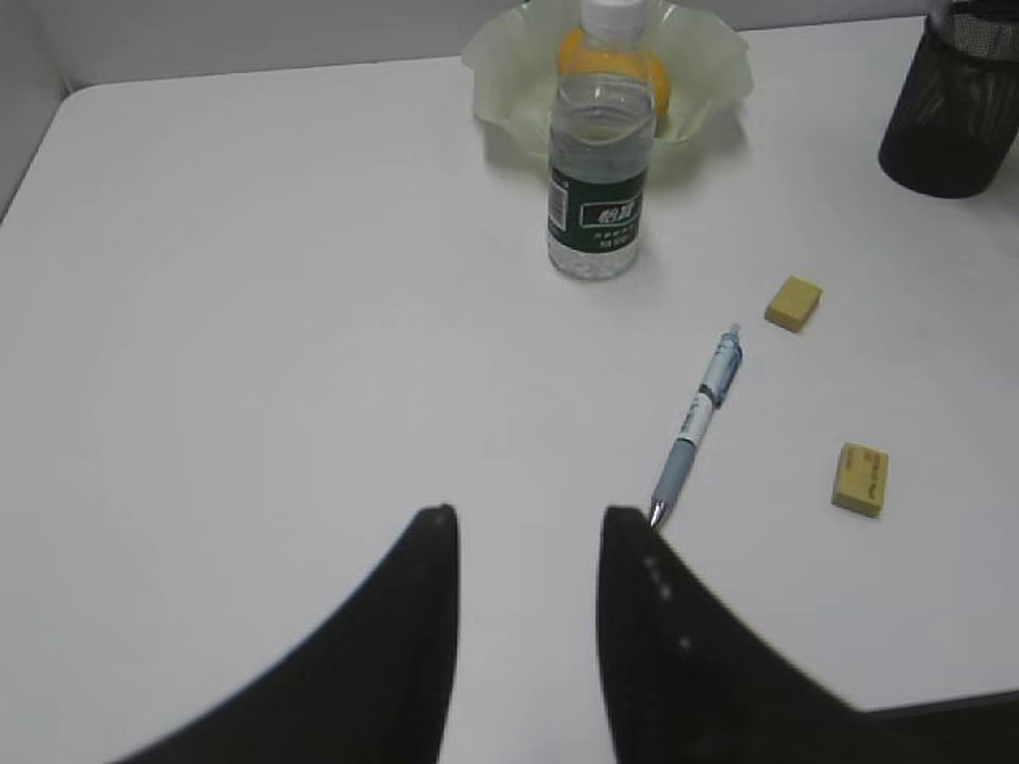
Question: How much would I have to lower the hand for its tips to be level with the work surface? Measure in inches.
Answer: ~9.3 in

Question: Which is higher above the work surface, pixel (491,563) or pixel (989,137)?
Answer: pixel (989,137)

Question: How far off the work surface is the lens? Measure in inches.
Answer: ~13.7 in

